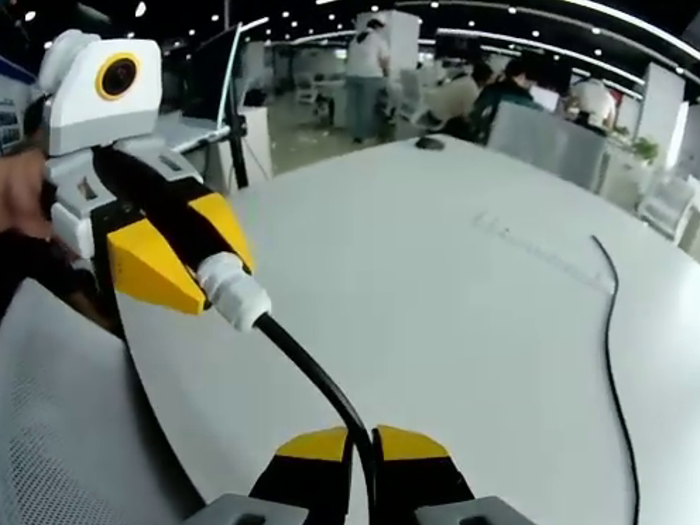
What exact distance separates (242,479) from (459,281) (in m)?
0.348

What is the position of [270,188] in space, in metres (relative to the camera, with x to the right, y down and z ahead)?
(-0.177, -0.166, 0.636)

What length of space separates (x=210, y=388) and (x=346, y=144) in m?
3.524

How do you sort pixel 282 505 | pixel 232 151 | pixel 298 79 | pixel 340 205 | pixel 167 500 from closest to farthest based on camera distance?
pixel 282 505, pixel 167 500, pixel 340 205, pixel 232 151, pixel 298 79

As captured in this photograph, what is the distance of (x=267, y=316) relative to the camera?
0.342 ft

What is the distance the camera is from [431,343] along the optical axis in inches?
12.04

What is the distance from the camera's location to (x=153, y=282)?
0.098m

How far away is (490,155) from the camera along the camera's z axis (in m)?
0.922

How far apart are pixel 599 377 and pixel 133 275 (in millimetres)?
437

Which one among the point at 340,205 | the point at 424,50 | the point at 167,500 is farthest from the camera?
the point at 424,50

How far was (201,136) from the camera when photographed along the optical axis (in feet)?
1.684

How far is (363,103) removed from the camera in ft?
10.363

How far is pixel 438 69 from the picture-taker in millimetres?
2462

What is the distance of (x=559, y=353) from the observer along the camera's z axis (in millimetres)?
283

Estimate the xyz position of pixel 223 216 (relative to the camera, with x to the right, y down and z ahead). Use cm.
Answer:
(-6.0, -2.2, 13.2)

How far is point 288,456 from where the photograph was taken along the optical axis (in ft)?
0.243

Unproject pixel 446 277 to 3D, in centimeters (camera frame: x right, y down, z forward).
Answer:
(13.3, 1.9, 39.6)

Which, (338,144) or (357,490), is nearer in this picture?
(357,490)

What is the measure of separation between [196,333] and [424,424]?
26.7 centimetres

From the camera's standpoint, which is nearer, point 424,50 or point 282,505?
point 282,505

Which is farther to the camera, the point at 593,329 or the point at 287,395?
the point at 593,329

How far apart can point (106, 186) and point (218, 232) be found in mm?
78

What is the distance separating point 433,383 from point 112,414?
13.25 inches
